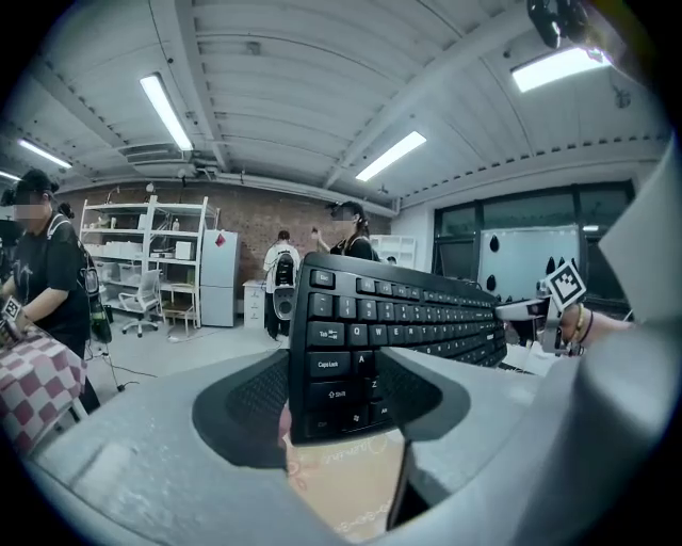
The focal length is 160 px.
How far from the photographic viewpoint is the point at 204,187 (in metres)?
2.382

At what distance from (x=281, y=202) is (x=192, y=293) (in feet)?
7.580

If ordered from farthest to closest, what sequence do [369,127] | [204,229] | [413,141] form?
[204,229] → [369,127] → [413,141]

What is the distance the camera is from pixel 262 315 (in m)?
2.508

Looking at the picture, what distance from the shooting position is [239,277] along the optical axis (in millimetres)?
2810

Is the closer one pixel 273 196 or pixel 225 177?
pixel 225 177

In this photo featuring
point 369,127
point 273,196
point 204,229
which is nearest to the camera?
point 369,127

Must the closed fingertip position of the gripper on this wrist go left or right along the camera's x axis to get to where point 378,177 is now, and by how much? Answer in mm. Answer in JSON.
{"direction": "right", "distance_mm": 800}

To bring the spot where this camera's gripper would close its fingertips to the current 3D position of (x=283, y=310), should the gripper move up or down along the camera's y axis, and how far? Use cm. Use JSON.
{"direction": "down", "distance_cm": 50.3}

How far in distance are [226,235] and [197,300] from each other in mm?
1110

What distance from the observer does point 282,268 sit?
2.127m

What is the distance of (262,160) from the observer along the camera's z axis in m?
2.417

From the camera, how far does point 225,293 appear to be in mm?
2210

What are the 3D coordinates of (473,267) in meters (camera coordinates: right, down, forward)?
(2.458, -0.046, 2.381)

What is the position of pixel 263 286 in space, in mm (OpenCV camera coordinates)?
(-1185, 271, 2477)

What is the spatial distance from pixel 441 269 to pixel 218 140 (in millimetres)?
4603

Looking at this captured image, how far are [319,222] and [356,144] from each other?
1.780 m

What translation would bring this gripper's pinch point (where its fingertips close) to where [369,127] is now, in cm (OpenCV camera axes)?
(37.8, -174.6, 141.4)

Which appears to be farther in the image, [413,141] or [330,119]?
[330,119]

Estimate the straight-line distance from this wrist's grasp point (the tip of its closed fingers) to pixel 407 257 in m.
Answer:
3.425

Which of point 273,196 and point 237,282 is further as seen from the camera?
point 273,196

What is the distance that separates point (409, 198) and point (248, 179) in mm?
3371

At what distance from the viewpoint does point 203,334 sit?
6.163 feet

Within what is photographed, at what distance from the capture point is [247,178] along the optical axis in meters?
2.386

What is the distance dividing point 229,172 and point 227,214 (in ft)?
2.800

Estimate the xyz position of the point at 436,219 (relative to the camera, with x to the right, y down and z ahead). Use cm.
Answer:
(219.0, -111.4, 312.7)

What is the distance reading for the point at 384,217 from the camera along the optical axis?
13.091 feet
